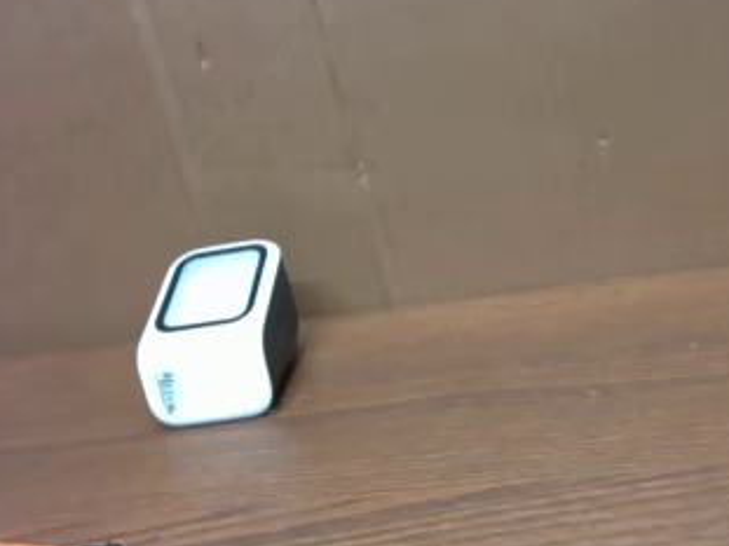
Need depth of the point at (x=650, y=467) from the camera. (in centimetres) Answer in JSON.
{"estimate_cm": 37.9}

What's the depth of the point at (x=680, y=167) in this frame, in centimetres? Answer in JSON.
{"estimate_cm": 56.5}

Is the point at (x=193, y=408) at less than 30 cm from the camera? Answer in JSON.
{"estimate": false}

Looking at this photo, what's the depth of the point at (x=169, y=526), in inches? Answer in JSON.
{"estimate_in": 17.6}

